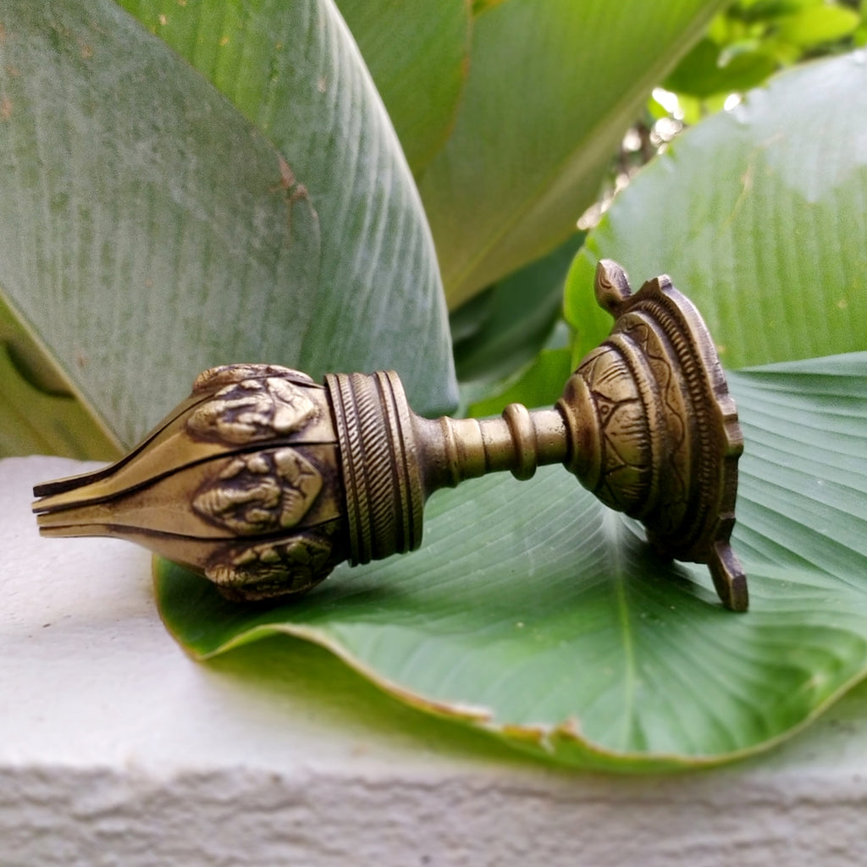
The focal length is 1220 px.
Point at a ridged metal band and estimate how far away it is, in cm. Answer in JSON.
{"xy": [377, 465], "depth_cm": 26.5}
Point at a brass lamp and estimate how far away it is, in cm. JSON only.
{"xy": [382, 462], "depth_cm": 26.5}
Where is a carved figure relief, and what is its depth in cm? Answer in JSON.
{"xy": [252, 411], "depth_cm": 26.4}
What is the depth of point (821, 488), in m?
0.318
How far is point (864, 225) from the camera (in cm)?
35.3
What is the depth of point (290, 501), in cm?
26.2
